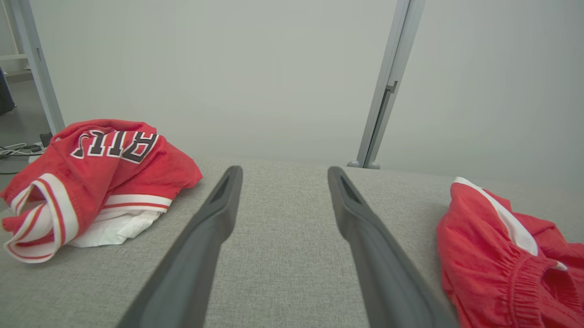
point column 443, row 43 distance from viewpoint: 57 centimetres
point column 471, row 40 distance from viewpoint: 56 centimetres
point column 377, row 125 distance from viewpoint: 68 centimetres
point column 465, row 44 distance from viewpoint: 57 centimetres
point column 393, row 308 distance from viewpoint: 5 centimetres
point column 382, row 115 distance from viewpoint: 67 centimetres
